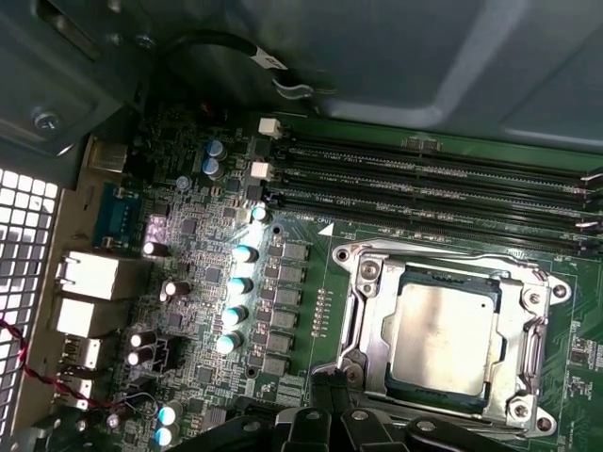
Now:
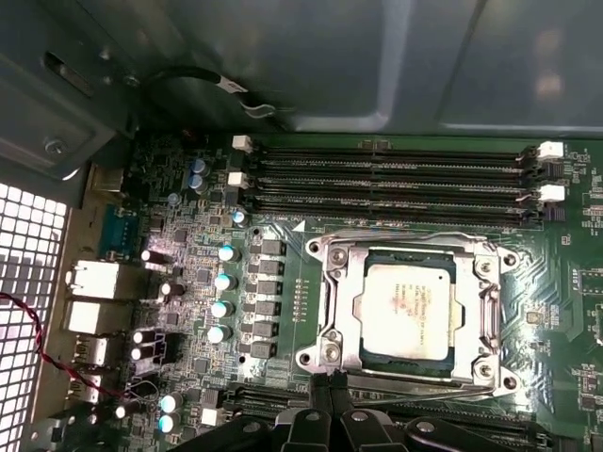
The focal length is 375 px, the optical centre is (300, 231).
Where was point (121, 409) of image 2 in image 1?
[113, 417]
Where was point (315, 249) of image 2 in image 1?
[342, 257]
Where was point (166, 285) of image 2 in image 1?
[170, 285]
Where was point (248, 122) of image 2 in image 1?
[277, 101]
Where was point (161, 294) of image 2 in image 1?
[164, 292]
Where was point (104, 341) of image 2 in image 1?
[96, 342]
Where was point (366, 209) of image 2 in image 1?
[405, 218]
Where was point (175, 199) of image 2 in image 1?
[185, 183]
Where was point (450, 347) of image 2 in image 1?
[486, 382]
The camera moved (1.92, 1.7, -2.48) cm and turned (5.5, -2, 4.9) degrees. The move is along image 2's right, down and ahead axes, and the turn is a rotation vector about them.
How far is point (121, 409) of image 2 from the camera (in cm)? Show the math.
In image 1: (113, 417)
Lens distortion: small
Without the rotation = (113, 417) rotated by (-5.5, 2, -4.9) degrees = (138, 476)
Disparity in y = 476 - 409 = 67 px
Pixels from centre = 476 - 231 = 245 px
Depth = (focal length * move down - pixels from centre * move ahead) / disparity = (375 * 1.7 - 245 * (-2.48)) / 67 = (637.5 - (-607.6)) / 67 = 1245.1 / 67 = 18.6 cm
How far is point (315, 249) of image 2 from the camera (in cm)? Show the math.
In image 1: (342, 257)
Lens distortion: small
Without the rotation = (342, 257) rotated by (-5.5, 2, -4.9) degrees = (359, 289)
Disparity in x = 359 - 315 = 44 px
Pixels from centre = 359 - 300 = 59 px
Depth = (focal length * move right - pixels from centre * move ahead) / disparity = (375 * 1.92 - 59 * (-2.48)) / 44 = (720 - (-146.32)) / 44 = 866.32 / 44 = 19.7 cm
